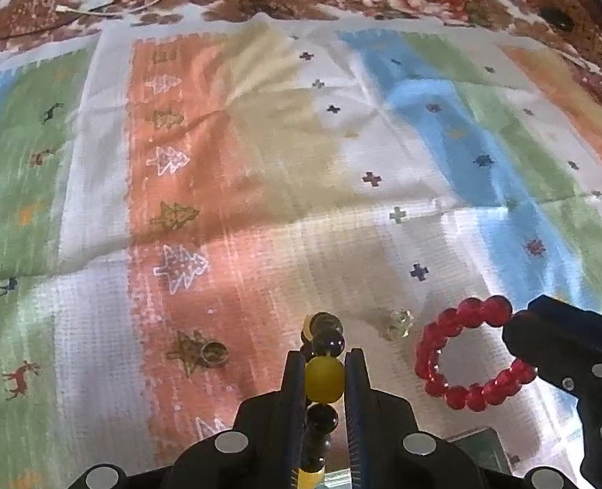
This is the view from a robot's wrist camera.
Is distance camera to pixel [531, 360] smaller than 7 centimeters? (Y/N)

N

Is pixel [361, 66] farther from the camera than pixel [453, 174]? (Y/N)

Y

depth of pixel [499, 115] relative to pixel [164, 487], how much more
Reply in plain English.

Just about 45.1 centimeters.

